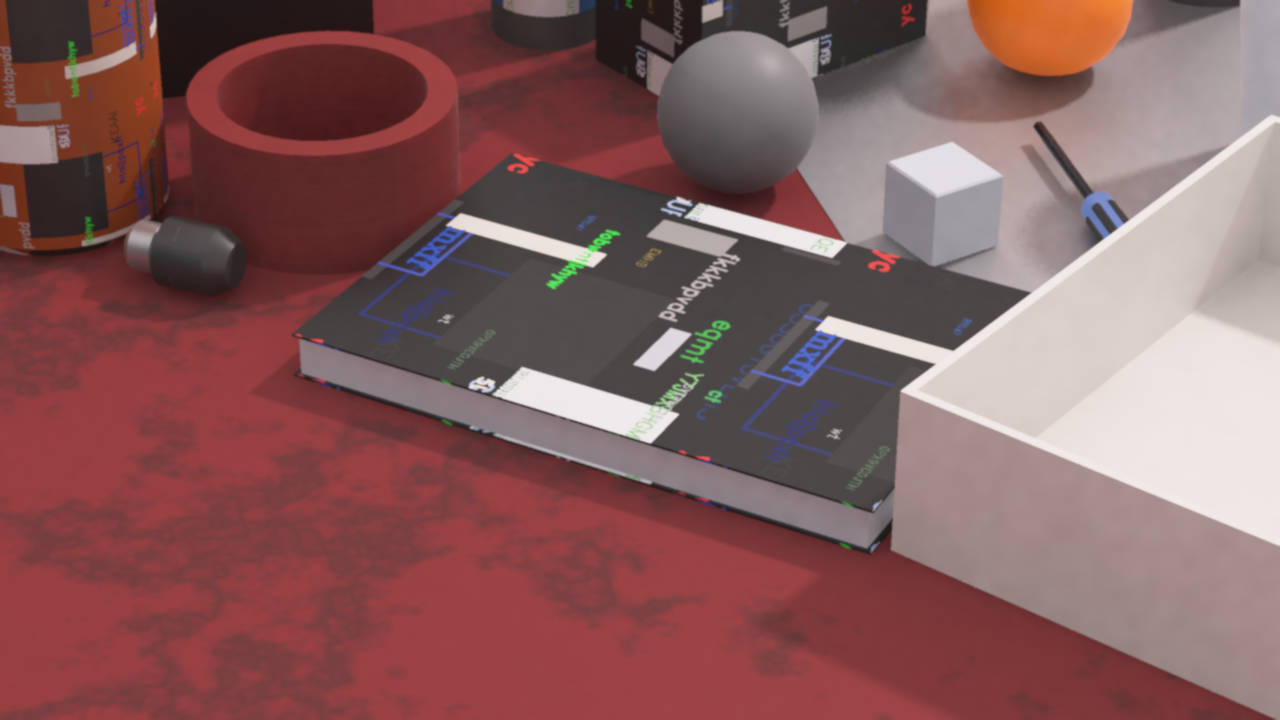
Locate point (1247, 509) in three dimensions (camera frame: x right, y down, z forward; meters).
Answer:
(0.192, 0.047, 1.019)

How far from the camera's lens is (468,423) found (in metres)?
1.060

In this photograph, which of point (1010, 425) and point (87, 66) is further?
point (87, 66)

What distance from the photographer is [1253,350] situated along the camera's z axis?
3.607 feet

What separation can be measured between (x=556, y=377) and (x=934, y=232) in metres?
0.165

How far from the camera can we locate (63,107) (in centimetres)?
111.8

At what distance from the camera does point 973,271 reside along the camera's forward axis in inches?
45.24

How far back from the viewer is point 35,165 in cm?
112.8

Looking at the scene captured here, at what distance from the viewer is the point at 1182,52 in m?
1.297

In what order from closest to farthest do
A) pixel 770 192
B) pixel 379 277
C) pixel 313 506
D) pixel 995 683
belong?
pixel 995 683, pixel 313 506, pixel 379 277, pixel 770 192

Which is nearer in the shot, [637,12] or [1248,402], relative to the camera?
[1248,402]

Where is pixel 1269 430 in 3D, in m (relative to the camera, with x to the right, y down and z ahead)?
(0.206, 0.023, 1.057)

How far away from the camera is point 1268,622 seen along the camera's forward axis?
0.920 metres

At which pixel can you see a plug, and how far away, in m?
(187, 255), 1.117 m

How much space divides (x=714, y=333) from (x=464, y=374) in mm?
87

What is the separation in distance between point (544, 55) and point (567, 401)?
28.3 cm

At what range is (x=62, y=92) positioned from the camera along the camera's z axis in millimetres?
1115

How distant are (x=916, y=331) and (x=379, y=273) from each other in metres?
0.186
